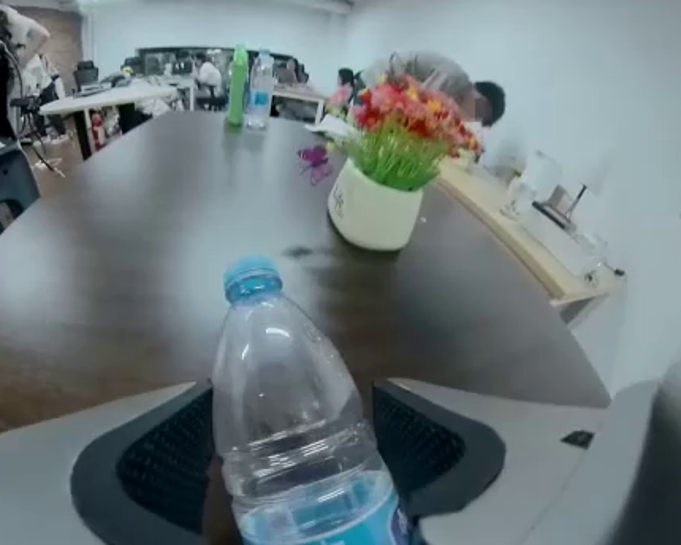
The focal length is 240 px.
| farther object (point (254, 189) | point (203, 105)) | point (203, 105) |
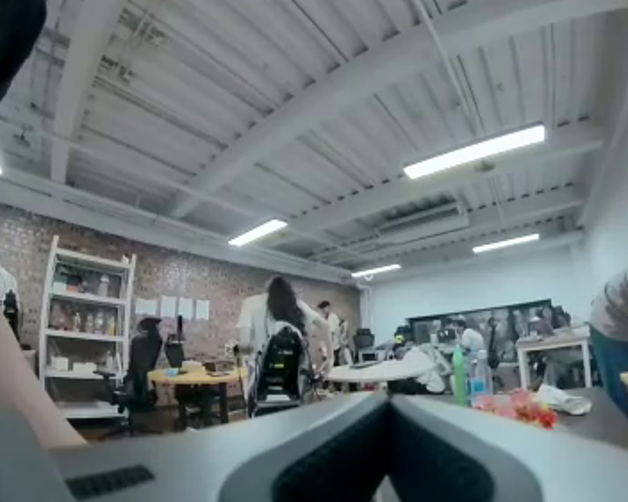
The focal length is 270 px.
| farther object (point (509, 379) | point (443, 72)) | point (509, 379) |
